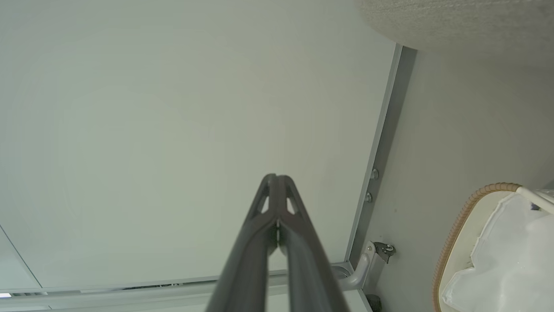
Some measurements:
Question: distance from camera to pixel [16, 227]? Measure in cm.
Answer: roughly 70.0 centimetres

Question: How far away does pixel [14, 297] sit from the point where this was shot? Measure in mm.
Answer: roughly 737 millimetres

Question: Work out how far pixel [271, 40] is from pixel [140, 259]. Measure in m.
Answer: roughly 0.839 metres

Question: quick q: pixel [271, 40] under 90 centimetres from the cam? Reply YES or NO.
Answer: YES

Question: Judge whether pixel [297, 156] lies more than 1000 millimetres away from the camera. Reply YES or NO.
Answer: NO

